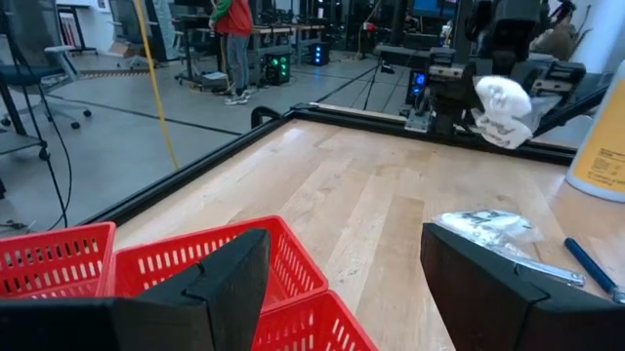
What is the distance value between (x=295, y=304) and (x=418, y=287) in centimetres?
15.4

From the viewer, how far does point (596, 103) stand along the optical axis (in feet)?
1.923

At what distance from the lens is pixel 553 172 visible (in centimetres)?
60.1

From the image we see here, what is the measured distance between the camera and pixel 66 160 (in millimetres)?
2372

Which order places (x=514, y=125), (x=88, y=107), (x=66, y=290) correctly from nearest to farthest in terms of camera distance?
(x=66, y=290) → (x=514, y=125) → (x=88, y=107)

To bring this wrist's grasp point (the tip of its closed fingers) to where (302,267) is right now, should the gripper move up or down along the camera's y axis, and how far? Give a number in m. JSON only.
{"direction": "down", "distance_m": 0.061}

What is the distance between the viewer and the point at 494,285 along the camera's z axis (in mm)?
68

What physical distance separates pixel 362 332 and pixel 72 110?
418.2 cm

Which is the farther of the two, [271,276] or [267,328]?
[271,276]

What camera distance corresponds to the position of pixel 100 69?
4863mm

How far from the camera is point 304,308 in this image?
236 mm

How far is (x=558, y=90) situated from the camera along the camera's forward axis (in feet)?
1.302

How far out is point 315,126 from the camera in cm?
76.6

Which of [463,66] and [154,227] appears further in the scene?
[463,66]

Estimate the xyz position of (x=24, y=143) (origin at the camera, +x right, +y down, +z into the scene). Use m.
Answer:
(-2.213, -0.266, 2.388)

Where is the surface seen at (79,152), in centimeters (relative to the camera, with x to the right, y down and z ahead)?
(-189.5, -21.0, 252.1)

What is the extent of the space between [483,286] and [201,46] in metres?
5.352

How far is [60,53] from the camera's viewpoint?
286.2cm

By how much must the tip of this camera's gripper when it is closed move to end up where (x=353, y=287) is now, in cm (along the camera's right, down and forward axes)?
(2.8, 9.1, 21.1)

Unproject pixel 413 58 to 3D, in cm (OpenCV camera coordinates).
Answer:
(36.2, -44.1, 116.0)

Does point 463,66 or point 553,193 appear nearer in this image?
point 463,66

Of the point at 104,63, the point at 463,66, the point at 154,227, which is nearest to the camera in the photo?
the point at 154,227

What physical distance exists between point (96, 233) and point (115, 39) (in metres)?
6.606

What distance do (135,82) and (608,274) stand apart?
539.5cm

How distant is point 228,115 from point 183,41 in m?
1.955

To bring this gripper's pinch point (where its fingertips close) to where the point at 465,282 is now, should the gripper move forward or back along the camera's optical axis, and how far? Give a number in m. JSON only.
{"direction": "back", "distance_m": 0.031}

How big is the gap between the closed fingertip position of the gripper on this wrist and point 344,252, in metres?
0.267
